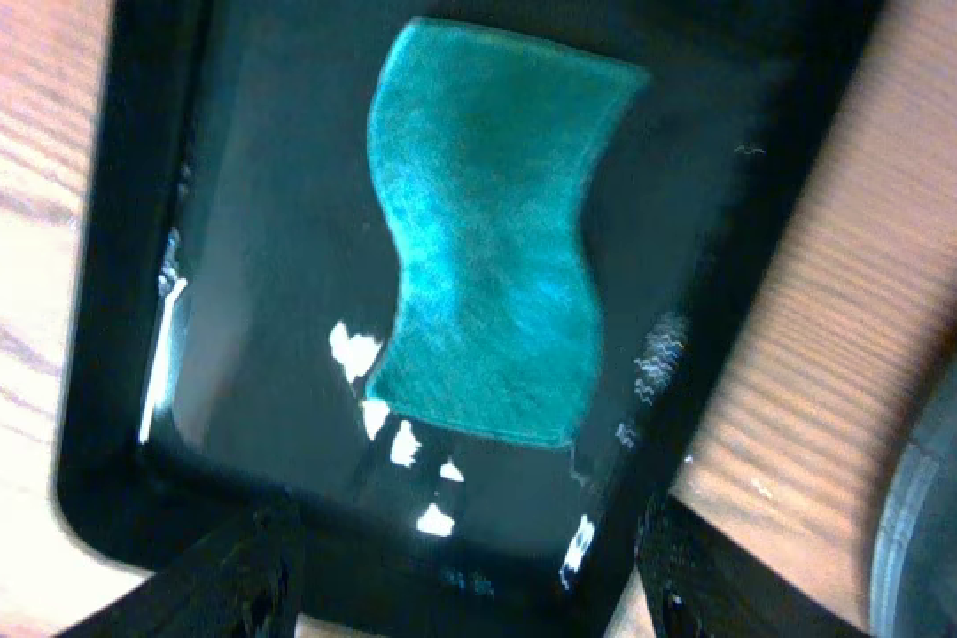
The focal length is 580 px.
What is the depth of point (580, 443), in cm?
21.2
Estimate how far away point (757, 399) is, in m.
0.209
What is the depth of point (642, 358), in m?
0.202
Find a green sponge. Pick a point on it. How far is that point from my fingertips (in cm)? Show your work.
Where the fingertips would meet: pixel (464, 522), depth ~ 9.5 cm
Green sponge: pixel (498, 103), depth ~ 18.2 cm
Forward = object depth - fingertip depth = 18.2 - 9.5 = 8.7 cm
Right of the fingertips ~ 1.0 cm
Down from the fingertips ~ -10.2 cm
Straight-line distance = sqrt(forward**2 + right**2 + down**2) = sqrt(8.7**2 + 1.0**2 + (-10.2)**2) = 13.4 cm
